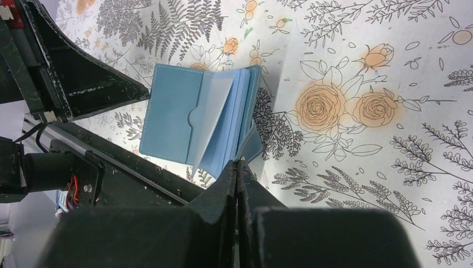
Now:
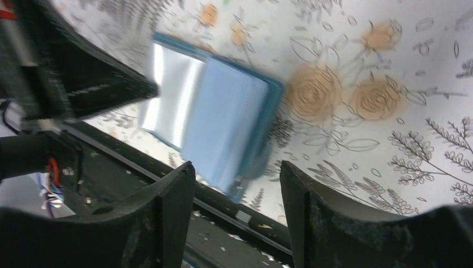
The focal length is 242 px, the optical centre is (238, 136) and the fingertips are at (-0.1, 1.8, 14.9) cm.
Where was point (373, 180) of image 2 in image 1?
[379, 183]
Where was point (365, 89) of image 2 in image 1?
[366, 100]
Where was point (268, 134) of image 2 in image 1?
[280, 144]
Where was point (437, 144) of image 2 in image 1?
[435, 145]
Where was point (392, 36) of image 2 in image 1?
[386, 54]
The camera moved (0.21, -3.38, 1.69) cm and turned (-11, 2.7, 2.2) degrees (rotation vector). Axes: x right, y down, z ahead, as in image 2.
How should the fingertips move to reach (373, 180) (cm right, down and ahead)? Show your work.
Same point in image 1: (379, 183)
Lens distortion: small
Corrected for the turn = (379, 183) rotated by (11, -2.7, -2.2) degrees = (363, 130)
Disparity in y = 130 - 180 = -50 px
Pixels from centre = 130 - 136 = -6 px
Depth = (focal length * move down - pixels from centre * move ahead) / disparity = (242 * (-3.38) - (-6) * 1.69) / (-50) = (-817.96 - (-10.14)) / (-50) = -807.82 / (-50) = 16.2 cm
Right of the camera = (x - centre x) * depth / focal length = (373 - 238) * 16.2 / 242 = 9.0 cm
Down from the camera = (y - centre y) * depth / focal length = (180 - 136) * 16.2 / 242 = 2.9 cm
Offset = (right, down, depth) - fingertips = (9.0, 2.9, 16.2) - (-0.1, 1.8, 14.9) = (9.1, 1.1, 1.3) cm
Would closing now pinch that exact spot? no
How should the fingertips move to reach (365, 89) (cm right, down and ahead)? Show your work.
Same point in image 1: (366, 100)
Lens distortion: small
Corrected for the turn = (366, 100) rotated by (11, -2.7, -2.2) degrees = (355, 47)
Disparity in y = 47 - 89 = -42 px
Pixels from centre = 47 - 136 = -89 px
Depth = (focal length * move down - pixels from centre * move ahead) / disparity = (242 * (-3.38) - (-89) * 1.69) / (-42) = (-817.96 - (-150.41)) / (-42) = -667.55 / (-42) = 15.9 cm
Right of the camera = (x - centre x) * depth / focal length = (365 - 238) * 15.9 / 242 = 8.3 cm
Down from the camera = (y - centre y) * depth / focal length = (89 - 136) * 15.9 / 242 = -3.1 cm
Offset = (right, down, depth) - fingertips = (8.3, -3.1, 15.9) - (-0.1, 1.8, 14.9) = (8.4, -4.9, 1.0) cm
Would closing now pinch that exact spot? no
